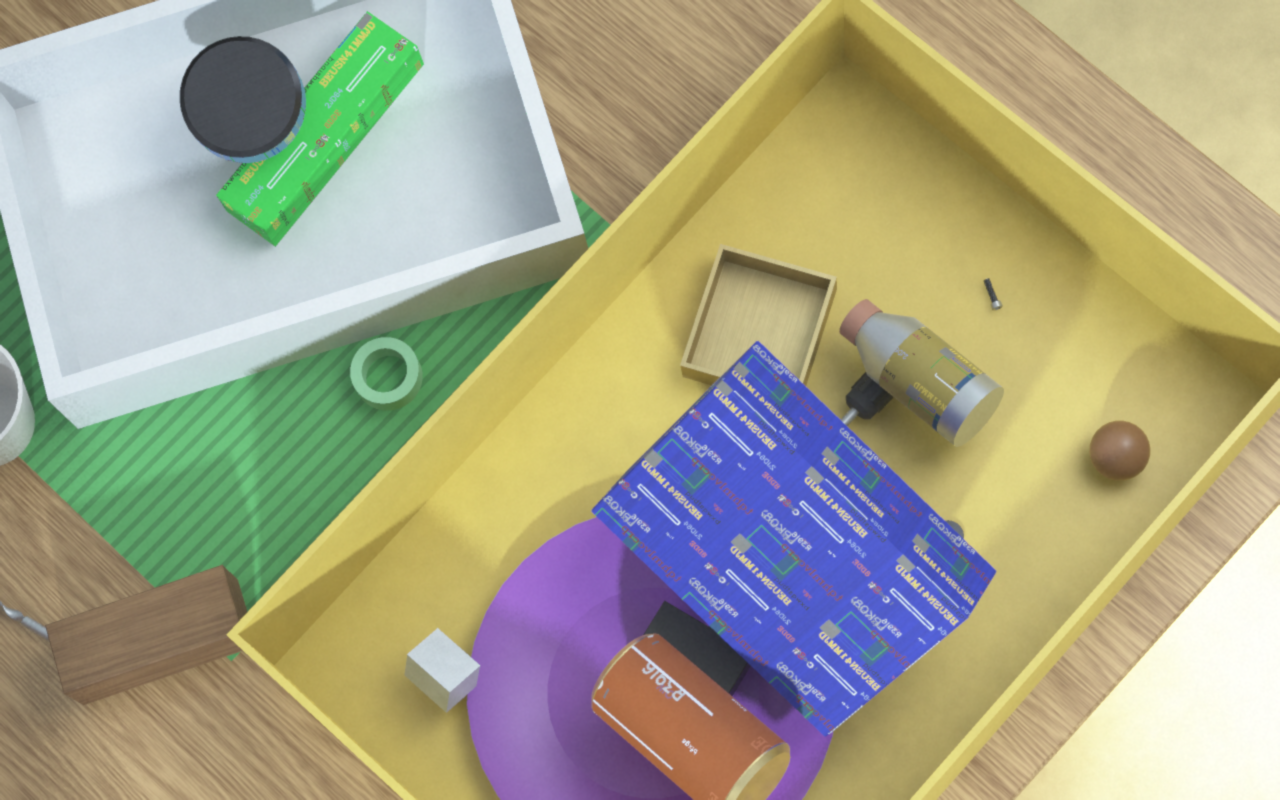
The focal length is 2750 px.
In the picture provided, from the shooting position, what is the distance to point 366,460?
191.1cm

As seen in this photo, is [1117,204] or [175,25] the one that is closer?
[1117,204]

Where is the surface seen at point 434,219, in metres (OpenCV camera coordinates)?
(-0.146, -0.128, 1.952)

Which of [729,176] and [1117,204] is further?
[729,176]

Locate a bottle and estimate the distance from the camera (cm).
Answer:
(922, 371), 181.7 cm

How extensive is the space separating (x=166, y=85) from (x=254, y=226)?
141 millimetres

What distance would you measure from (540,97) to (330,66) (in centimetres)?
16.4

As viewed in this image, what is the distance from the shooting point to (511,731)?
6.037ft

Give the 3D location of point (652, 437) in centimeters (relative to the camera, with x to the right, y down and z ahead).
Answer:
(0.9, 2.6, 190.0)

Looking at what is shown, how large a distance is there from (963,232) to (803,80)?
15.5 centimetres

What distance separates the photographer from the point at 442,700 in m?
1.823

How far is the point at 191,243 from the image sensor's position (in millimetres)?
1960

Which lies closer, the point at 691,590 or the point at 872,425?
the point at 691,590

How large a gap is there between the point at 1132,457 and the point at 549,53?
0.511 m

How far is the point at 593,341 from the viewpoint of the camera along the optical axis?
1.921 m

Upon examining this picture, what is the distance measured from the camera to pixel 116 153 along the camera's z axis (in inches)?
78.08

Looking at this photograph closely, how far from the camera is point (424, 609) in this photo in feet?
6.165

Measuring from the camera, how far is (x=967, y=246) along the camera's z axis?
1.920 meters
